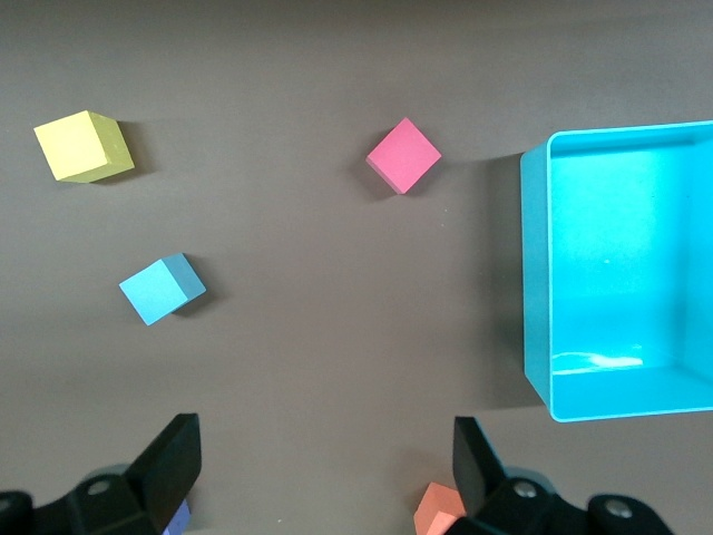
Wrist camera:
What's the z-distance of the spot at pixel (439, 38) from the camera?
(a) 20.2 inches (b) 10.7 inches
a
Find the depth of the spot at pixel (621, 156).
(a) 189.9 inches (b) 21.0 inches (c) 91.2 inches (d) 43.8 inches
b
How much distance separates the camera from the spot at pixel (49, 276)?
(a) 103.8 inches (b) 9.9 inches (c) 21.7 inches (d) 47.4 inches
c
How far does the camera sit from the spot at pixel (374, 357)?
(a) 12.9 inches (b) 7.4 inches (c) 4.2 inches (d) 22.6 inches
d
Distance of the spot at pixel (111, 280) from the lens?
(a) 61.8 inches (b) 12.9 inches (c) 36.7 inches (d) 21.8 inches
d
